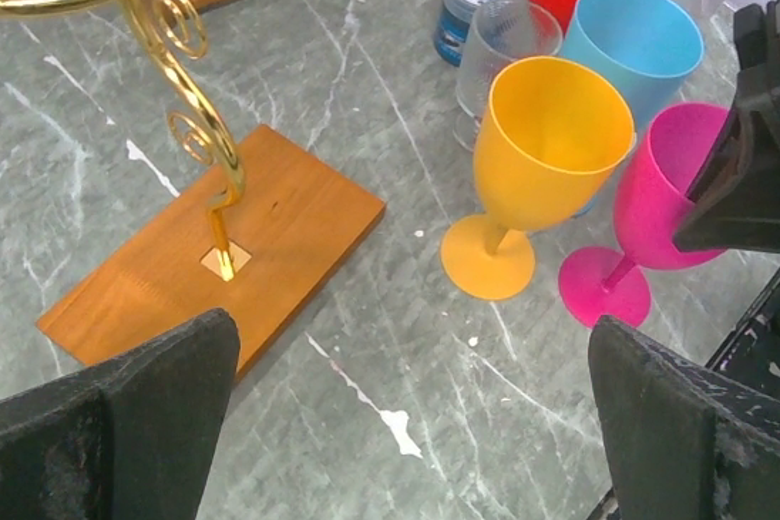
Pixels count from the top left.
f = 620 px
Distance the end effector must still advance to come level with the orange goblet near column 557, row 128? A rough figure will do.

23 centimeters

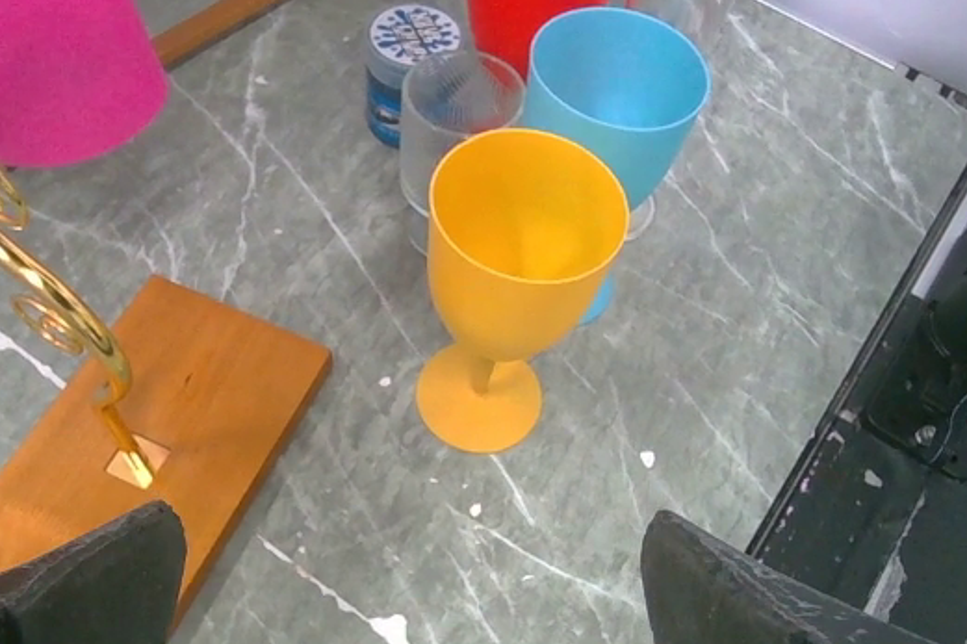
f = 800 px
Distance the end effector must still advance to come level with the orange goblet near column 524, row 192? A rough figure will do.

24 centimeters

